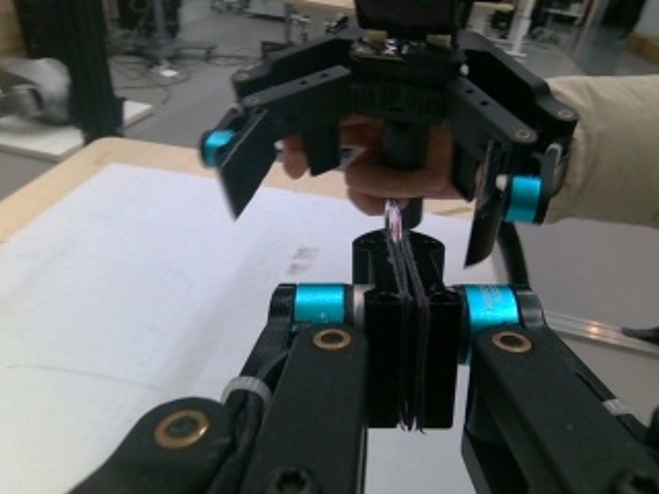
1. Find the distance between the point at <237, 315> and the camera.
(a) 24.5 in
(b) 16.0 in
b
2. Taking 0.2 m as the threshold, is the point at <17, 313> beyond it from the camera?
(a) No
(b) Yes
b
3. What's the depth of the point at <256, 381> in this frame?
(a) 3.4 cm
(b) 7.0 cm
b
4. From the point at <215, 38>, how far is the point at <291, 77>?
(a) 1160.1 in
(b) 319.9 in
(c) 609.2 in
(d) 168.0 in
d
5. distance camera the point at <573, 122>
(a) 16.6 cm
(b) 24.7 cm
a
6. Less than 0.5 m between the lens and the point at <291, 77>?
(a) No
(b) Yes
b
